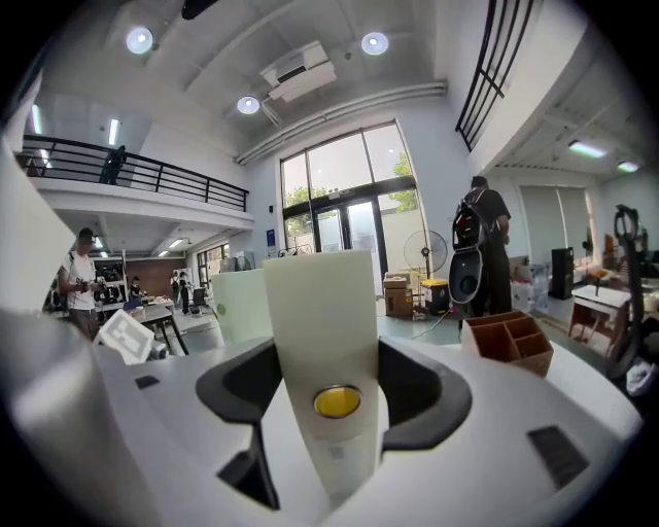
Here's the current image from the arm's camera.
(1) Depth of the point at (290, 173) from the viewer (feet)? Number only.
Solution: 14.0
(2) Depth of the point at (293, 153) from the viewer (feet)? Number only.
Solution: 13.7
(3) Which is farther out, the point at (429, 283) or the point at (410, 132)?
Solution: point at (410, 132)
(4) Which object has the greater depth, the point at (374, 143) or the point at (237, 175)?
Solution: point at (237, 175)
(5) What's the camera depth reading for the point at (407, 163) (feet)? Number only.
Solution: 9.9
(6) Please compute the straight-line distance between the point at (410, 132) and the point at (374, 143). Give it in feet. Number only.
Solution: 3.1
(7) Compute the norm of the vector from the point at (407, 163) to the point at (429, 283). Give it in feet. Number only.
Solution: 9.0
